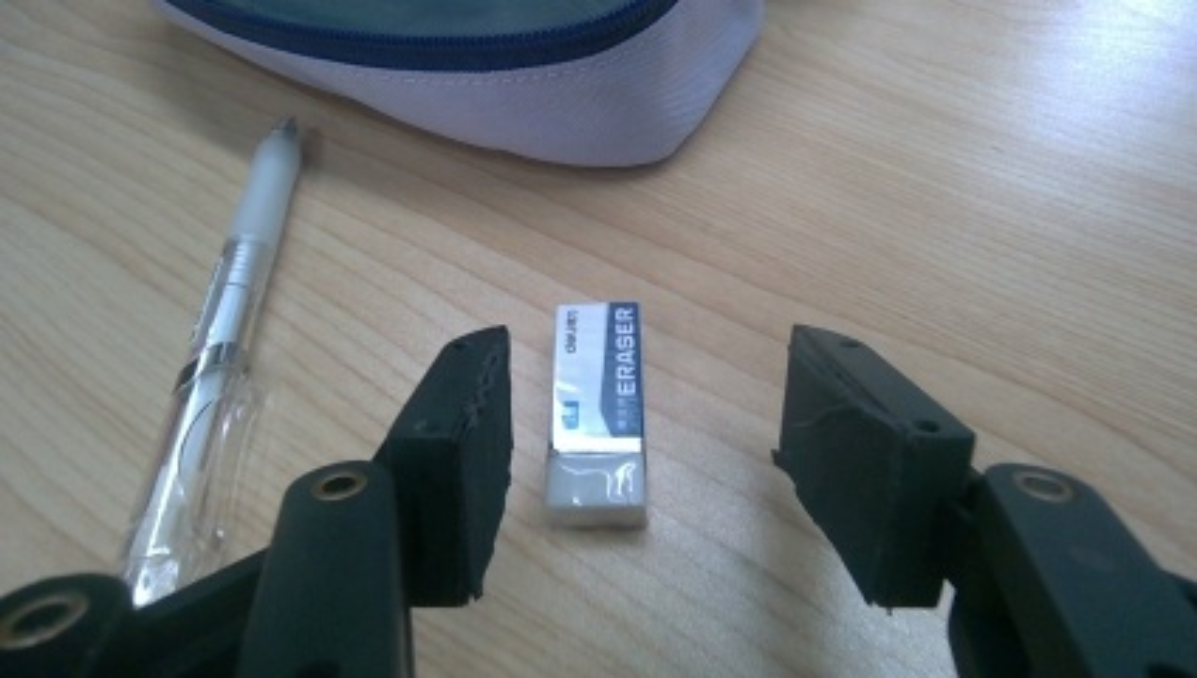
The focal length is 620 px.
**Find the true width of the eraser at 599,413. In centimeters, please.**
1.7 cm or so.

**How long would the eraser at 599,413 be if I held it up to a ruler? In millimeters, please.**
Roughly 43 mm at its longest.

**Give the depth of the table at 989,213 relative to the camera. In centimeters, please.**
It's 14.7 cm away.

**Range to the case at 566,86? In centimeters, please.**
Maybe 13.6 cm.

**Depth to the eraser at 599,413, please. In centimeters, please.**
Close to 11.3 cm.

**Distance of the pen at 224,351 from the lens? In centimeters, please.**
13.1 cm or so.

